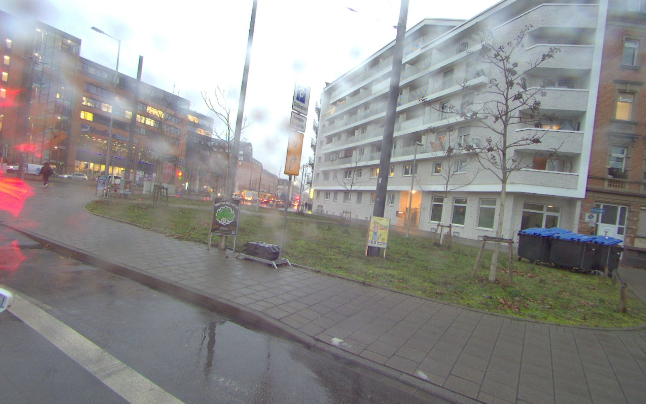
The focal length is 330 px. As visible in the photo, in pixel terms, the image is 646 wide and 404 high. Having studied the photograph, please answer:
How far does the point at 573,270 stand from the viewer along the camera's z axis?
12615 mm

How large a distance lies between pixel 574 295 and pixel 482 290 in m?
2.74

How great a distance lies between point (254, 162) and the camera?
696cm

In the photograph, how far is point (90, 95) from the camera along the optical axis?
77950 mm

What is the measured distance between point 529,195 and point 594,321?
2137 cm

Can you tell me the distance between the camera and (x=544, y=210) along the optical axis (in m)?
24.3

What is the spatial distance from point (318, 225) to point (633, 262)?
70.7 ft

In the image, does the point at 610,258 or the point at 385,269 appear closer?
the point at 385,269

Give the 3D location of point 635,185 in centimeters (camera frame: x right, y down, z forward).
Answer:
(2115, -167, 2260)

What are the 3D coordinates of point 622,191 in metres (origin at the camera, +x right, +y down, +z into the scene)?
(20.20, -1.25, 22.49)

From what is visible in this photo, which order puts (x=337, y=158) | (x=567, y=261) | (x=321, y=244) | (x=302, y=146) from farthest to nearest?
1. (x=337, y=158)
2. (x=567, y=261)
3. (x=321, y=244)
4. (x=302, y=146)

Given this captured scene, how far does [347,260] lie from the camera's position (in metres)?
9.35

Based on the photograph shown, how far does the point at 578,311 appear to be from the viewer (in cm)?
647

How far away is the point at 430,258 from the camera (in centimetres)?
1114

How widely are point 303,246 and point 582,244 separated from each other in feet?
34.2

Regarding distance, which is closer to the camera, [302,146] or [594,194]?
[302,146]

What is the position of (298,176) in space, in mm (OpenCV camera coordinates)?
(-561, -735, 7275)

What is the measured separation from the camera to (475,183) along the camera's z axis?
27007 mm

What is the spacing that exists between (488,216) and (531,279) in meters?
19.6

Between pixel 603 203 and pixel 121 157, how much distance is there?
98.1 ft

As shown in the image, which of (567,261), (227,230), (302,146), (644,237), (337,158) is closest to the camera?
(302,146)

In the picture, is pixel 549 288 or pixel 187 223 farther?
pixel 187 223

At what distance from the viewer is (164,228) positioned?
10530 mm
